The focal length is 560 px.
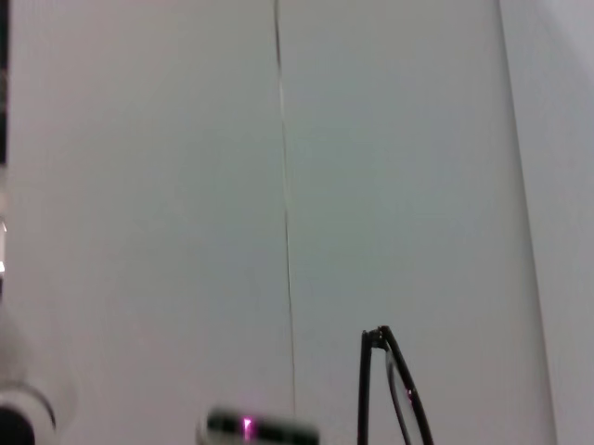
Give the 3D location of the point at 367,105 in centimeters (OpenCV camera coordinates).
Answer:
(11.1, -20.7, 97.9)

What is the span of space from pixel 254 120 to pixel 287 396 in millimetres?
453

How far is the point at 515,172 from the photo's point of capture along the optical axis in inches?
38.12

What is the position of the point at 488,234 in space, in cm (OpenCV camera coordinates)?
(31.5, 1.7, 95.8)

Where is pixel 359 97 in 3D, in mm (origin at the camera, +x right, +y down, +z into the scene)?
(98, -220, 980)

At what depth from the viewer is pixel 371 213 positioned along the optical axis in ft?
3.106

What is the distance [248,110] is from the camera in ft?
3.133

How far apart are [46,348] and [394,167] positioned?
61.9 centimetres

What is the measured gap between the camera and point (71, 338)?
84.7 centimetres

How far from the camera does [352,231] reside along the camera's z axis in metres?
0.937

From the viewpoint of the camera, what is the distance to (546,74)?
2.881ft

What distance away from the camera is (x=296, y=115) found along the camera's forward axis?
0.963 m

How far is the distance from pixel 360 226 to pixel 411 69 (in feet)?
0.978

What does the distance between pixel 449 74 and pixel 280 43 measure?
302 millimetres

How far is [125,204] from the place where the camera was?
2.949 ft

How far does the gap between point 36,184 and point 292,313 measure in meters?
0.450

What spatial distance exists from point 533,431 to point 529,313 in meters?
0.183

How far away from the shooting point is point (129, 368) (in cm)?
84.9
